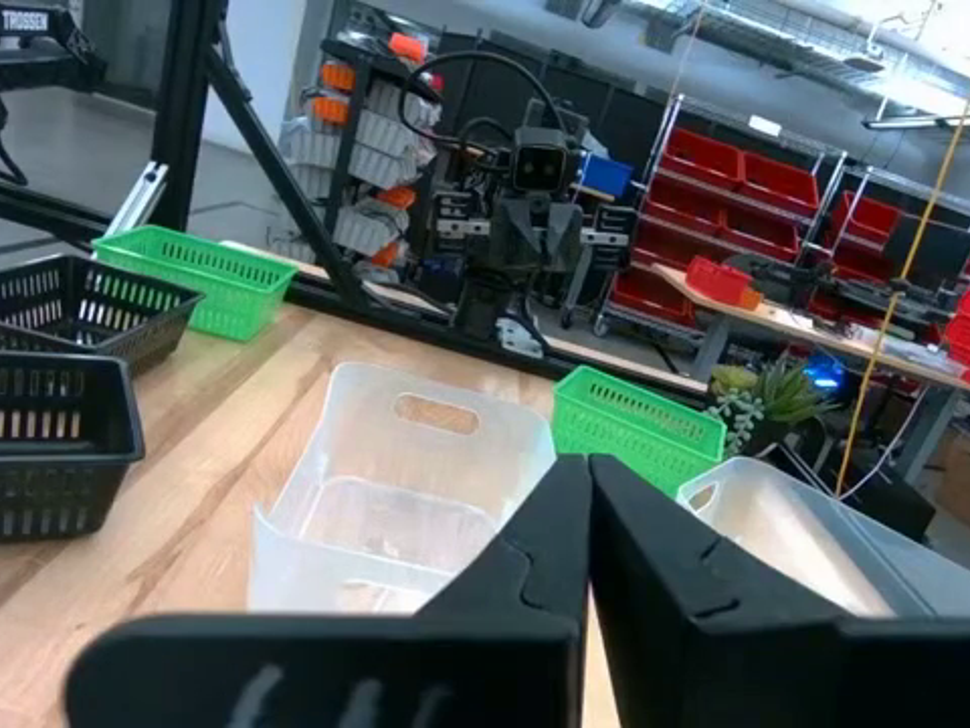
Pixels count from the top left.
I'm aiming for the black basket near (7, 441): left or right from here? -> left
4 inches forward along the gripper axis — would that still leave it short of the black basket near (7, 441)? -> yep
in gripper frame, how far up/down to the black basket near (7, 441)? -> 4.2 inches down
